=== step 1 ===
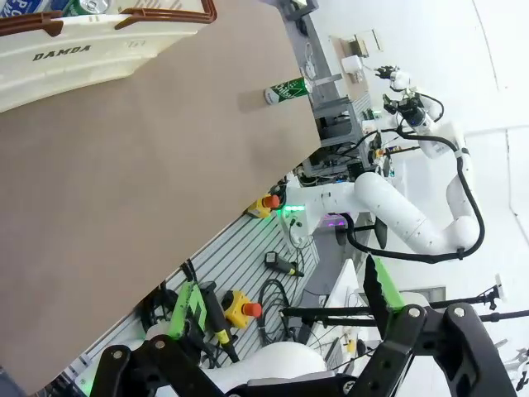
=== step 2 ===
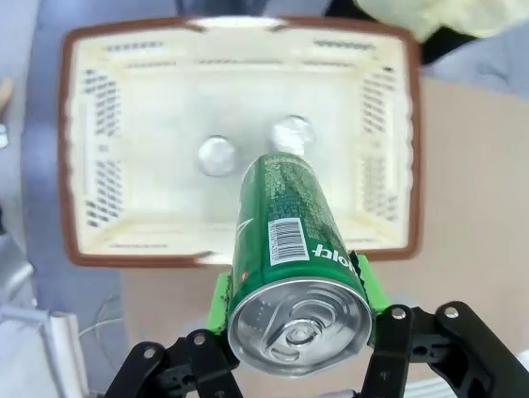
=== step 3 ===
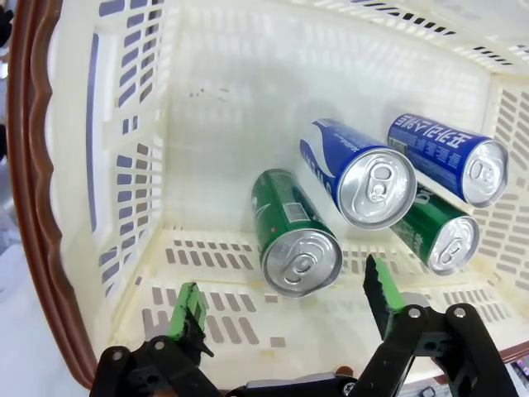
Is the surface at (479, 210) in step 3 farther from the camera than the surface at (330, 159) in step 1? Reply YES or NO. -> NO.
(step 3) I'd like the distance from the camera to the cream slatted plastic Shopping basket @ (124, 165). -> 18 centimetres.
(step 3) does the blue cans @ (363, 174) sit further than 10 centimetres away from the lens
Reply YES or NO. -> YES.
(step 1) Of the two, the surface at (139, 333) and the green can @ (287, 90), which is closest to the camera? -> The surface at (139, 333).
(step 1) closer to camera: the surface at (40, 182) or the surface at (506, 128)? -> The surface at (40, 182).
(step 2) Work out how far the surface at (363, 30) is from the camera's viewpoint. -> 32 centimetres.
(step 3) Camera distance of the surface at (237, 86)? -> 26 centimetres.
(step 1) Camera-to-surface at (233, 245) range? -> 87 centimetres.
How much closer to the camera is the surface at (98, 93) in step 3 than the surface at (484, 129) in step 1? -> 341 centimetres.
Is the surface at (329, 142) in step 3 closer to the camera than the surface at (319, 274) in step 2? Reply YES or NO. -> NO.
